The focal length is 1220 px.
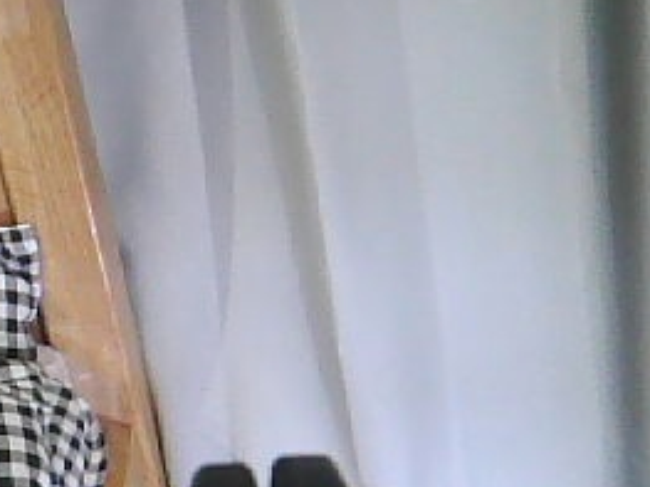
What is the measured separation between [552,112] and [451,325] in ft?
0.664

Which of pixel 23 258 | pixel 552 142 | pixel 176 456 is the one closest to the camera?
pixel 23 258

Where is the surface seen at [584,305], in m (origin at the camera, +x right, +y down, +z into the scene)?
(0.219, 0.053, 1.059)

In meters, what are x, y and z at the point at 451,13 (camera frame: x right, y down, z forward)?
(0.098, -0.179, 0.966)

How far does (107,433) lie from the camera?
0.984 metres

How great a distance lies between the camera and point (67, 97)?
2.874ft

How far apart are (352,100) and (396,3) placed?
0.082 m

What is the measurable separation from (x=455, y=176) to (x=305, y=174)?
0.435ft

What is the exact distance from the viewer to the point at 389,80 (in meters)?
0.980

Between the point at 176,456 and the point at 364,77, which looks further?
the point at 176,456

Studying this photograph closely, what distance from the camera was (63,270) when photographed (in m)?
0.936

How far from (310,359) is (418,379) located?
0.096 m

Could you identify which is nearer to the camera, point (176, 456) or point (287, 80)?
point (287, 80)

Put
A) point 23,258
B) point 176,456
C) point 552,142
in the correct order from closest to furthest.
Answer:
point 23,258 < point 552,142 < point 176,456

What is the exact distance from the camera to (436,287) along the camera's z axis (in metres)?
1.053

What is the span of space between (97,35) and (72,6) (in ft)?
0.101

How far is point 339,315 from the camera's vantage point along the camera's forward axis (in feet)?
3.305

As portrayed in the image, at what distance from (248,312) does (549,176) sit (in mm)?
277

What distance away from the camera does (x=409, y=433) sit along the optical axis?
3.528 ft

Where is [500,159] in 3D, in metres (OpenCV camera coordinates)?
(0.143, -0.068, 1.011)

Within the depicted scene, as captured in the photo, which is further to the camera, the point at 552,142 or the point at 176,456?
the point at 176,456

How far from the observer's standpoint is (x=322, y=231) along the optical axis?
0.978 meters

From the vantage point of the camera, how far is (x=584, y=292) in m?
1.055
